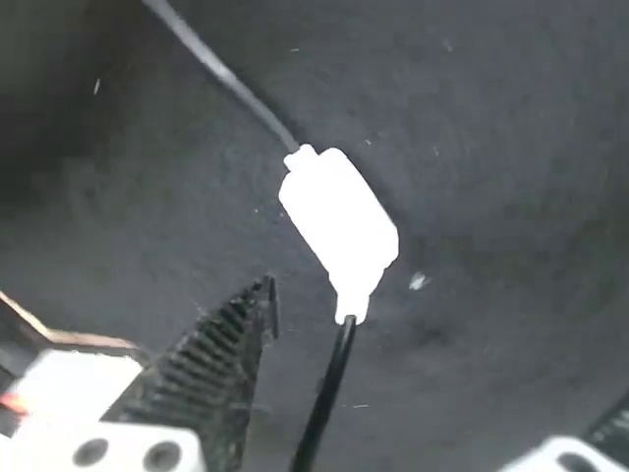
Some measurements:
Prompt: Let me check the distance from point (429, 363) to point (244, 99). (in centimetres) Tell me briefly.
Response: 15.8 cm

Prompt: Would point (613, 188) be more than 14 cm from the camera in this shot? Answer yes or no.
Response: Yes

Prompt: Please report the distance between the lens and point (244, 99). (in centimetres) Answer in a sentence.
Response: The depth is 16.9 cm.

Prompt: Roughly how far is point (613, 188) from point (206, 283) in the actual scene? (in centimetres) Answer in a sentence.
Response: I'd say 17.8 cm.

Prompt: Give the depth of point (550, 67) relative to the camera. (in centimetres) Answer in a sentence.
Response: Point (550, 67) sits about 15.4 cm away.

